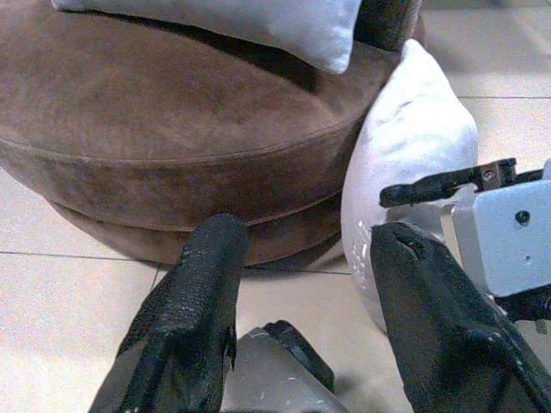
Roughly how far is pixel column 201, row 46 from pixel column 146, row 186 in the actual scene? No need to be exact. 7 inches
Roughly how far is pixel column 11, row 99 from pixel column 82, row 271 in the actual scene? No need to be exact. 16 inches
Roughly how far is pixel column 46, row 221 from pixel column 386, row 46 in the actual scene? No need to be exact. 31 inches
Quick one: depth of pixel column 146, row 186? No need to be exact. 16 inches
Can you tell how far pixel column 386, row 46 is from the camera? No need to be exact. 18 inches
